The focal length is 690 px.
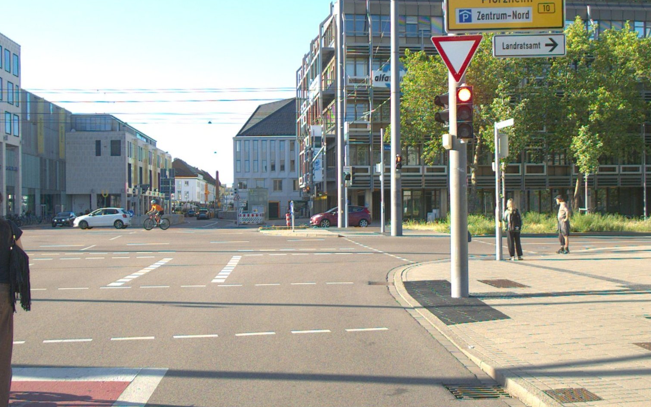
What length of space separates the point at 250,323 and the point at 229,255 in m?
11.6

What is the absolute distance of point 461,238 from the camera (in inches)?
1086

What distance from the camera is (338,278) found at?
46.1 ft

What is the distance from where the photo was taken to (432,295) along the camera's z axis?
37.7ft

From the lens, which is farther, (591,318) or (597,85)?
(597,85)

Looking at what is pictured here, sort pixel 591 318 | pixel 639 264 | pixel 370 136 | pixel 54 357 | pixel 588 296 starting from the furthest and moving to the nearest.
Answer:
pixel 370 136, pixel 639 264, pixel 588 296, pixel 591 318, pixel 54 357

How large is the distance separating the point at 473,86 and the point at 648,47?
14882 millimetres

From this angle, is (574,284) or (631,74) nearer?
(574,284)

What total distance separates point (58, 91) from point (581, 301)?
28.7m

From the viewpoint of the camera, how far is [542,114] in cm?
6080

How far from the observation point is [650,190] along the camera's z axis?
7238 centimetres

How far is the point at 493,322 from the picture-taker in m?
8.83

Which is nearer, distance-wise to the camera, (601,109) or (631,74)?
(601,109)

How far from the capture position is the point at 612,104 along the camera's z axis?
5474 centimetres

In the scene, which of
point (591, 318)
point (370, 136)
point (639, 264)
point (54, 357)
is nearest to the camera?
point (54, 357)

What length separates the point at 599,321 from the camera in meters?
8.59

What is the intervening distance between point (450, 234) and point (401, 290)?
17.8 metres

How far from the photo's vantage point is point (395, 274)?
15.0 m

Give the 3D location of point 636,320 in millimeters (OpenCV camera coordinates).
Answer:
(3786, 1358, 8519)

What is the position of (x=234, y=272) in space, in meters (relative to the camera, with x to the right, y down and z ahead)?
(-2.01, 1.45, 15.24)

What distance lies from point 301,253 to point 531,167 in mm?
53072

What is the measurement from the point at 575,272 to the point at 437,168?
53.9m

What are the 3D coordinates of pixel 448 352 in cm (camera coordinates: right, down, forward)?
(129, 148, 727)
